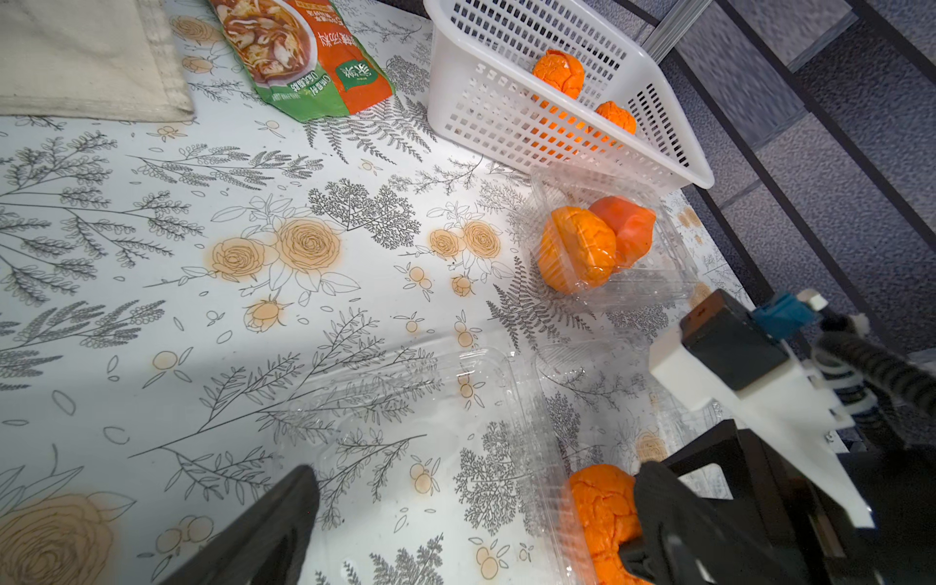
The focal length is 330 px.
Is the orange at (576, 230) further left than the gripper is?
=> no
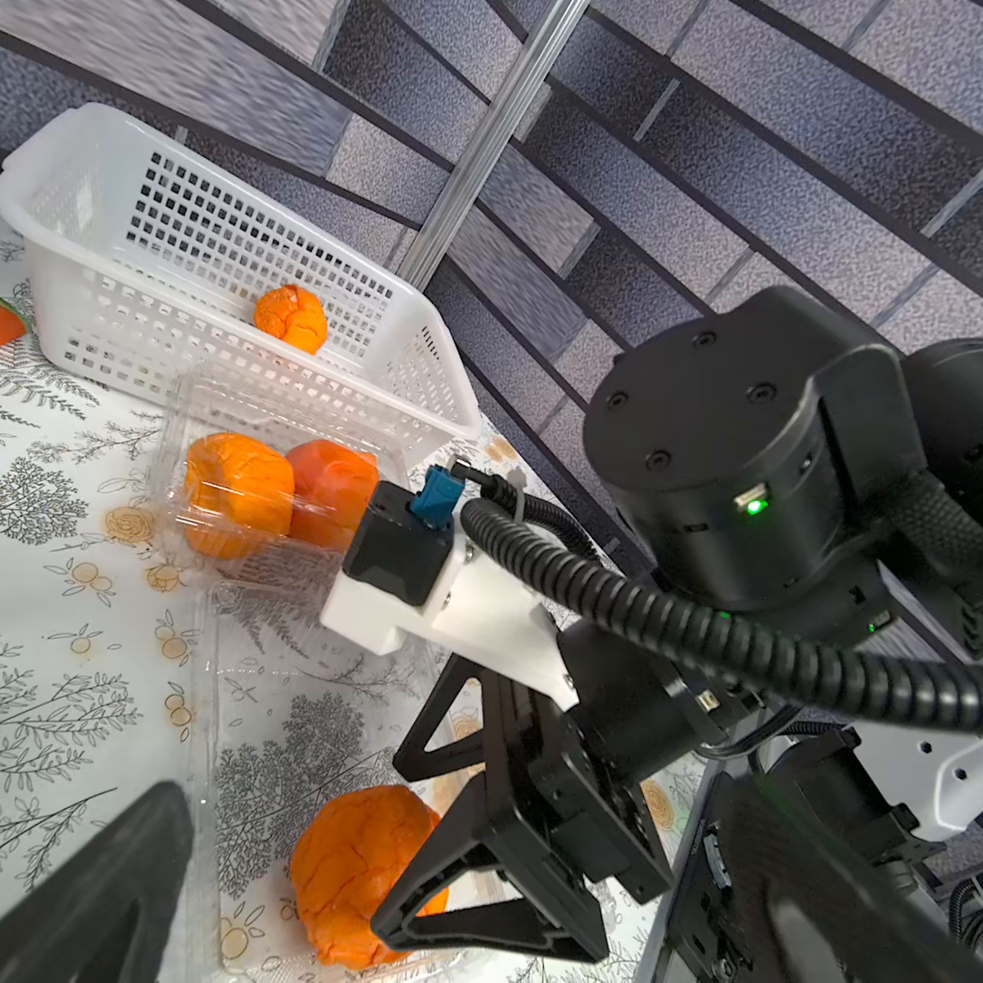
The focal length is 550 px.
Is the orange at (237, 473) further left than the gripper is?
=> yes
